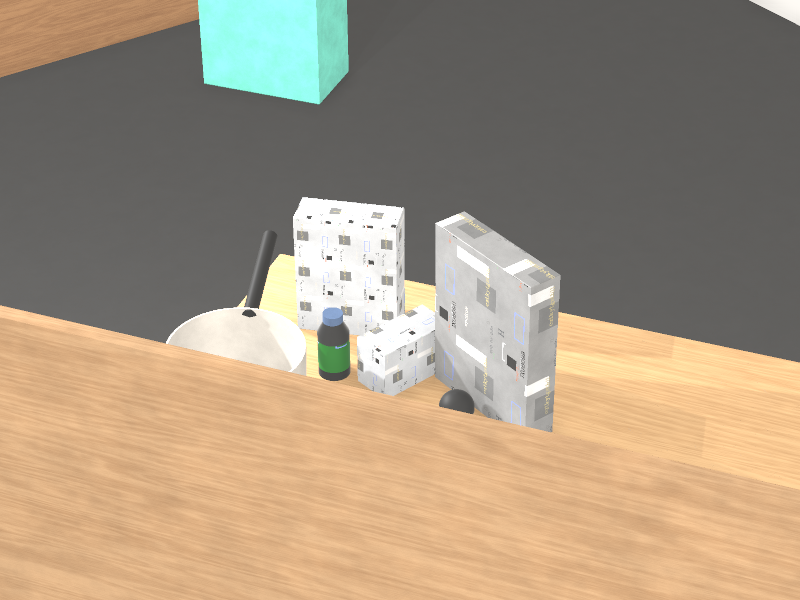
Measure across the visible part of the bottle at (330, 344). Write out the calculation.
Actual size ≈ 4.5 cm
Edges: (318, 344), (349, 344)
Size in the image = 349 - 318 = 31 px
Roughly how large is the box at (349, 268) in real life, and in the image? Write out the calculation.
Actual size ≈ 19.8 cm
Edges: (349, 202), (349, 327)
Size in the image = 327 - 202 = 125 px
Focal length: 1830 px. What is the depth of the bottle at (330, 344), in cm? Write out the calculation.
Depth = focal length * actual size / size in the image = 1830 * 4.5 / 31 = 265.6 cm
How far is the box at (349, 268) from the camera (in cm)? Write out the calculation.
Depth = focal length * actual size / size in the image = 1830 * 19.8 / 125 = 289.9 cm
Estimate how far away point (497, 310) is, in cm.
250.2
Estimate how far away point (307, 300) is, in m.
2.775
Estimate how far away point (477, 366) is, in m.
2.596
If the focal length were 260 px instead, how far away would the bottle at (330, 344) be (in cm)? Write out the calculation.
Depth = focal length * actual size / size in the image = 260 * 4.5 / 31 = 37.7 cm
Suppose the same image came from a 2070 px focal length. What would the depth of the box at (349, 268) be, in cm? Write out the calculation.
Depth = focal length * actual size / size in the image = 2070 * 19.8 / 125 = 327.9 cm
